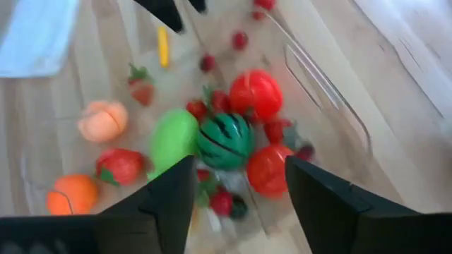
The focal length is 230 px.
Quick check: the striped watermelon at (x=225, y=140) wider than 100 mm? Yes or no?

No.

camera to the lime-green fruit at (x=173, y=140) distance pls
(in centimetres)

24.5 cm.

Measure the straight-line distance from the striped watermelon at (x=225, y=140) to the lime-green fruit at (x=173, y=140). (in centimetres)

6.2 cm.

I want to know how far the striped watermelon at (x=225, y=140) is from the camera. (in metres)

0.217 m.

